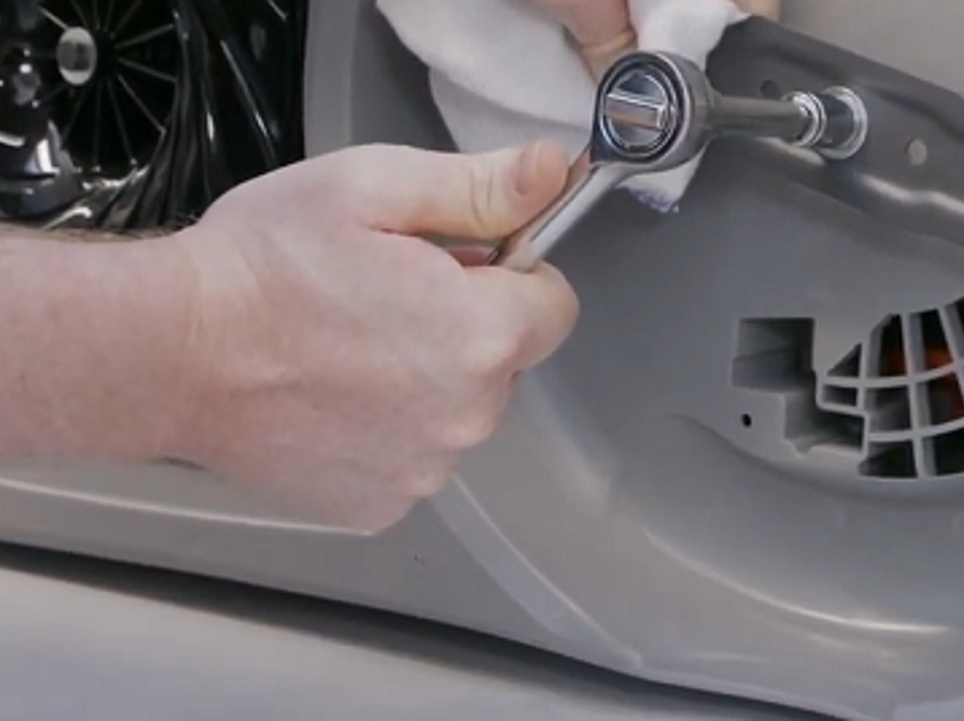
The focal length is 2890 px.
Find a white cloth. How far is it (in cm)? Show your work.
Location: (529, 49)
Opposite edges: (378, 6), (704, 60)
Apparent span = sqrt((704 - 378)^2 + (60 - 6)^2) = 330 px
Real span: about 10.6 cm
Depth = focal length * real span / apparent span = 2890 * 10.6 / 330 = 92.8 cm
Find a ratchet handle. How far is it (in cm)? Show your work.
Location: (561, 213)
Opposite edges: (504, 267), (617, 162)
Apparent span = sqrt((617 - 504)^2 + (267 - 162)^2) = 154 px
Real span: about 4.4 cm
Depth = focal length * real span / apparent span = 2890 * 4.4 / 154 = 82.6 cm
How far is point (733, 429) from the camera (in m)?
0.955
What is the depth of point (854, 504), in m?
0.948
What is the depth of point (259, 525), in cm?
98.8
